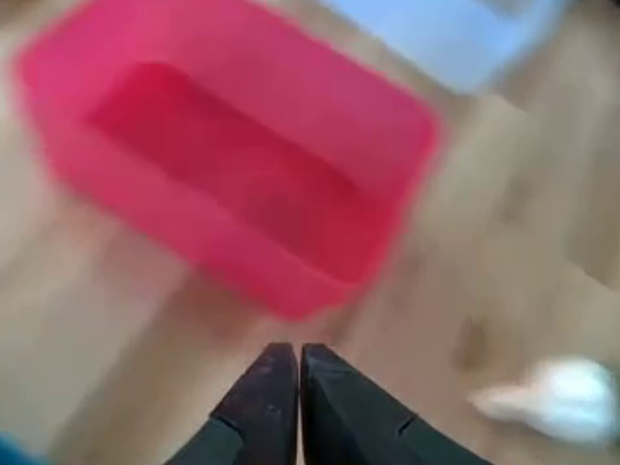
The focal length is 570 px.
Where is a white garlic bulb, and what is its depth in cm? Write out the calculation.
Location: (566, 402)
Edge pixels: (542, 432), (565, 359)
Span in the image = sqrt((565 - 542)^2 + (432 - 359)^2) = 77 px
True span: about 3.9 cm
Distance = focal length * true span / span in the image = 570 * 3.9 / 77 = 28.9 cm
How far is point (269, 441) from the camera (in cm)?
6.6
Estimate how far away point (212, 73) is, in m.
0.343
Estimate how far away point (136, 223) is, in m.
0.291
